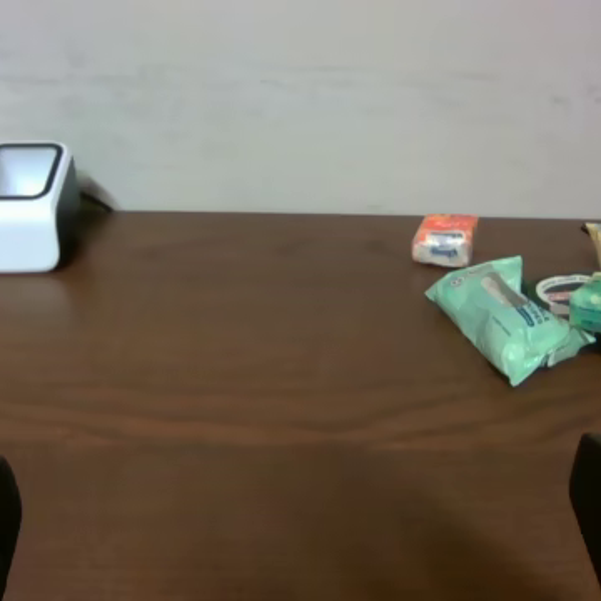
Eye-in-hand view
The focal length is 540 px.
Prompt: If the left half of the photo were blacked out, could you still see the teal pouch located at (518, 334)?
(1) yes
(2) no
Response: (1) yes

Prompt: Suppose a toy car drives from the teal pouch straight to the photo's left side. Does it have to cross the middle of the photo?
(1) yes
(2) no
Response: (1) yes

